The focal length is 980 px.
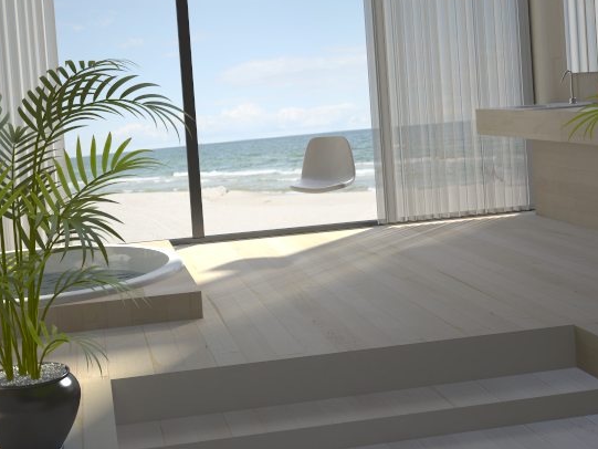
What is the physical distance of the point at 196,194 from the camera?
6.62m

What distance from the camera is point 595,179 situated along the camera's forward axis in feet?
20.1

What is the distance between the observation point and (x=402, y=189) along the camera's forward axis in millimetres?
6813

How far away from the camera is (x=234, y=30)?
1666cm

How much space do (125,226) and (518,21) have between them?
10950 millimetres

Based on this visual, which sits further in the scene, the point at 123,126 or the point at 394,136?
the point at 123,126

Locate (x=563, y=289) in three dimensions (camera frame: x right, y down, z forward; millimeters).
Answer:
(1218, 292, 4646)

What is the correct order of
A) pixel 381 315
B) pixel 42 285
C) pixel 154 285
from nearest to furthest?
pixel 381 315
pixel 154 285
pixel 42 285

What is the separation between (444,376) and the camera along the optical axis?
3915 mm

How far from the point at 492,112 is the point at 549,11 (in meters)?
0.86

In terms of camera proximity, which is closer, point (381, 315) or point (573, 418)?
point (573, 418)

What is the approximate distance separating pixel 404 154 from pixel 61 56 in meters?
10.6

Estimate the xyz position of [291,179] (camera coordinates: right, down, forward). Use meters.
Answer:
(-0.14, -0.79, 17.09)

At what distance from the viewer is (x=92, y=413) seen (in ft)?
10.7

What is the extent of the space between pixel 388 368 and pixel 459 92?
133 inches

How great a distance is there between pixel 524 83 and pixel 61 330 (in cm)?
398

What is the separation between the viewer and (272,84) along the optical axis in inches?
663

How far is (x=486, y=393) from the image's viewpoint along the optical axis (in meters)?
3.78

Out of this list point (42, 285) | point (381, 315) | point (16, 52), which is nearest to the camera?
point (381, 315)

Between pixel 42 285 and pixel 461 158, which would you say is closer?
pixel 42 285

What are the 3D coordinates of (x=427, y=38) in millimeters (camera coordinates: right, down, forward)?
(886, -1286, 6719)

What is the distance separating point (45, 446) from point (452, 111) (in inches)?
180

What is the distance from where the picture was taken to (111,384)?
363 cm
